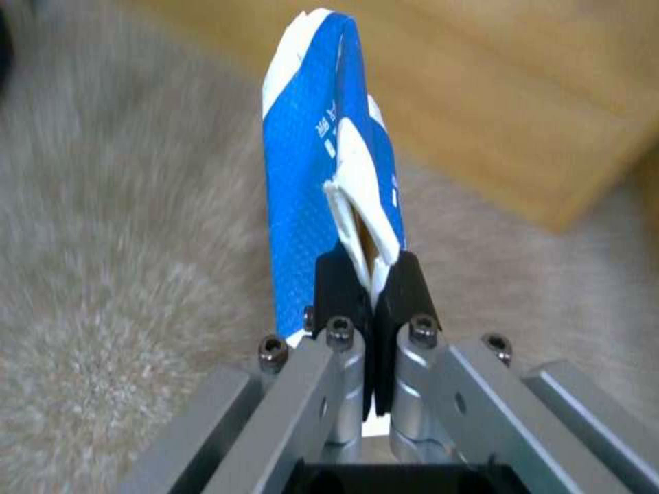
Q1. Taking depth into account, what's the distance between the surface at (x=320, y=202) and the surface at (x=145, y=430)? (in cm) Digits only.
A1. 13.1

Q2. What's the camera depth reading for the surface at (x=320, y=202)? (in cm) Digits only.
A2. 13.7

Q3. Compare the surface at (x=252, y=329) with the surface at (x=313, y=165): which one is closer to the camera?
A3. surface at (x=313, y=165)

Q4. Say whether the surface at (x=145, y=430) is located less than 10 cm from the camera that shot this.
A4. no

Q5. Distance from the surface at (x=313, y=165) to the surface at (x=252, y=329)? (in cm) Digits only.
A5. 10.4

